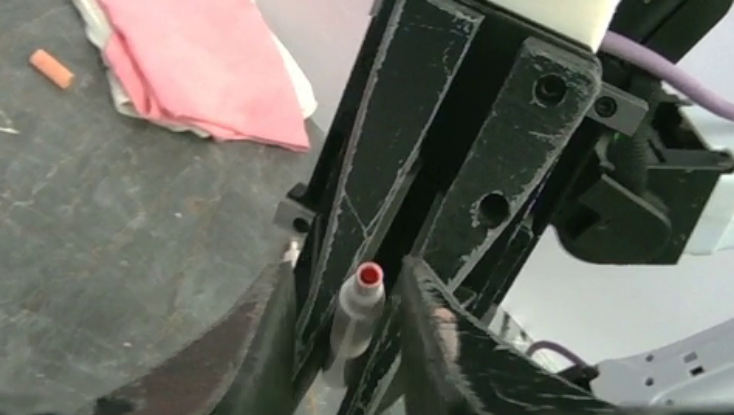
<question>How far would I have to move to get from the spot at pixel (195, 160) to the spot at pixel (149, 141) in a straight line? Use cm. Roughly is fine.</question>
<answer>4 cm</answer>
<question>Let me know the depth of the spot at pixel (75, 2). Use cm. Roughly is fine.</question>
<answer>54 cm</answer>
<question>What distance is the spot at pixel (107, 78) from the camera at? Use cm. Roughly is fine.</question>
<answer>52 cm</answer>
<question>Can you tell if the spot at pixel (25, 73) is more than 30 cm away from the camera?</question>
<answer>yes</answer>
